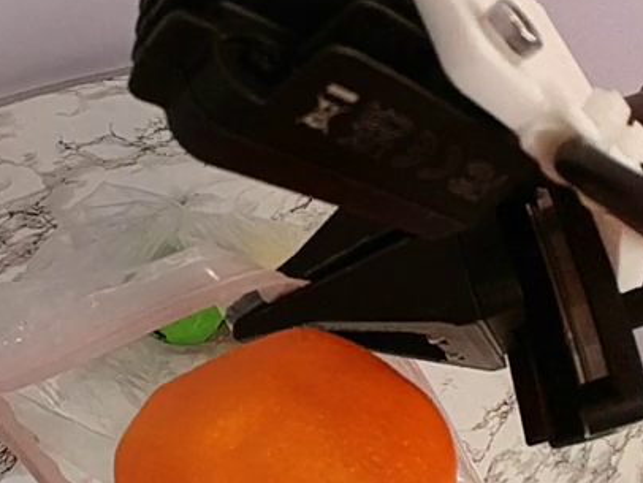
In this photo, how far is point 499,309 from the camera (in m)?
0.102

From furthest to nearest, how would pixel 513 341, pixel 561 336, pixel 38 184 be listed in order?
pixel 38 184 > pixel 513 341 > pixel 561 336

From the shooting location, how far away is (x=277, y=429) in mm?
80

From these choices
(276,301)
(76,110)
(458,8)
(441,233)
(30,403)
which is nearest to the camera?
(458,8)

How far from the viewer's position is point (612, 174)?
55 millimetres

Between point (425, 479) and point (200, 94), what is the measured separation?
0.227 feet

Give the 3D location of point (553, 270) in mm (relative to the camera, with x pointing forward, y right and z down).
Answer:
(101, 47, 5)

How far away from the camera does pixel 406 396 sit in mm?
92

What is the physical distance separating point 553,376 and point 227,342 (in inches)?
13.06

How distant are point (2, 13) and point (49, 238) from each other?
8.85 inches

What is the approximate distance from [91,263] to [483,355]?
0.358 metres

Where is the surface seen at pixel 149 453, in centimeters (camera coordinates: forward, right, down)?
(8.0, -2.8, 3.5)

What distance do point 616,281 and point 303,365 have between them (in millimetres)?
63

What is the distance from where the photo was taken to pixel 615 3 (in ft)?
1.624

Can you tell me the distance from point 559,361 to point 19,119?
514 mm

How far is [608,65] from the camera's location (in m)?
0.529

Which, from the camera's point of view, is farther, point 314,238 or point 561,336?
point 314,238

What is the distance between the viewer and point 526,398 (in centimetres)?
13.2

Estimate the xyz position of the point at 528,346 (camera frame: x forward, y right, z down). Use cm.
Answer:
(12.0, 5.0, 2.4)

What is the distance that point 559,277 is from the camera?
10.0 centimetres

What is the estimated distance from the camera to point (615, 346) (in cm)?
8.9
